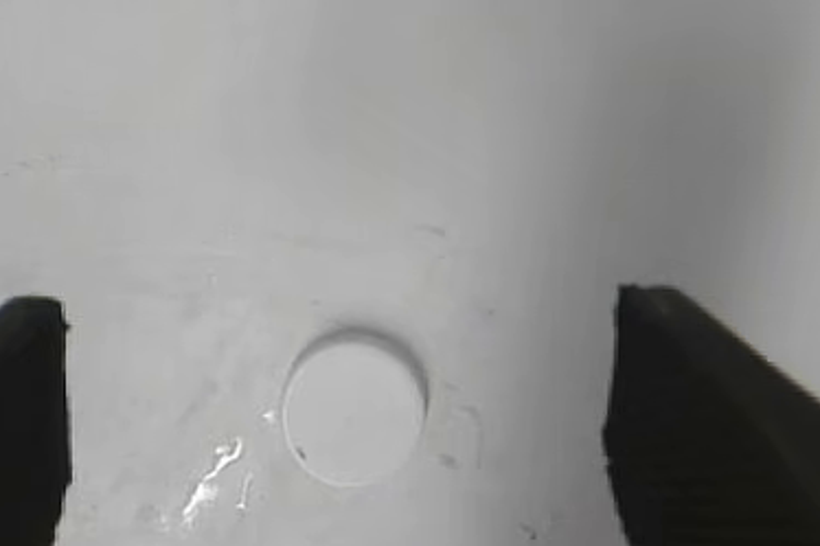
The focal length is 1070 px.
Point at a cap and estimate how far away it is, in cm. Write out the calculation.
Position in the image: (356, 408)
Opposite edges: (329, 483), (380, 329)
Apparent size = √((380 − 329)² + (483 − 329)²) = 162 px
Actual size ≈ 4.4 cm
Distance from the camera = focal length × actual size / apparent size = 1070 × 4.4 / 162 = 29.1 cm
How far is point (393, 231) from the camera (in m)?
0.294
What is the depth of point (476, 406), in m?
0.294
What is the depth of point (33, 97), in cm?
29.8
